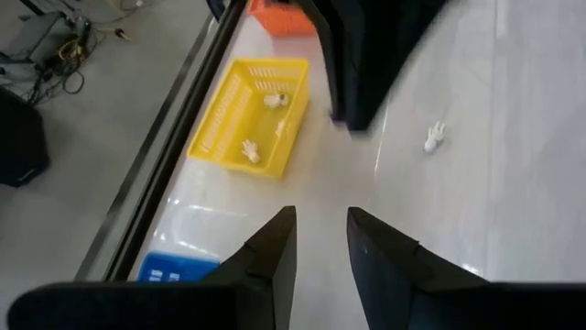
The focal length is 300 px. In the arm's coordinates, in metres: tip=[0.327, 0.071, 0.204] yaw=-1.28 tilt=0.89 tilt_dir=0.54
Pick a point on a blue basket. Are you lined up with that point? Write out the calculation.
Blue basket: pixel (166, 267)
Going straight down, the gripper lands at: (370, 289)
Error right in the picture ≈ -0.209 m
Error up in the picture ≈ 0.025 m
Picture right, in the arm's axes = (cos(yaw), sin(yaw)) = (cos(-1.28), sin(-1.28)) = (0.287, -0.958)
Picture up, in the arm's axes = (-sin(yaw), cos(yaw)) = (0.958, 0.287)
Move = error right × picture right + error up × picture up = -0.209 × (0.287, -0.958) + 0.025 × (0.958, 0.287) = (-0.036, 0.207) m
New position = tip + move = (0.327, 0.071) + (-0.036, 0.207) = (0.291, 0.278) m
Distance to move = √((-0.036)² + 0.207²) = 0.210 m
Lined up (within 0.02 m)? 0.210 ≥ 0.02, so no
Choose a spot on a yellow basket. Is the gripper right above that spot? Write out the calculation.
Yellow basket: pixel (239, 120)
Going straight down, the gripper lands at: (370, 289)
Error right in the picture ≈ -0.150 m
Error up in the picture ≈ 0.221 m
Picture right, in the arm's axes = (cos(yaw), sin(yaw)) = (cos(-1.28), sin(-1.28)) = (0.287, -0.958)
Picture up, in the arm's axes = (-sin(yaw), cos(yaw)) = (0.958, 0.287)
Move = error right × picture right + error up × picture up = -0.150 × (0.287, -0.958) + 0.221 × (0.958, 0.287) = (0.169, 0.207) m
New position = tip + move = (0.327, 0.071) + (0.169, 0.207) = (0.496, 0.278) m
Distance to move = √(0.169² + 0.207²) = 0.267 m
Lined up (within 0.02 m)? 0.267 ≥ 0.02, so no
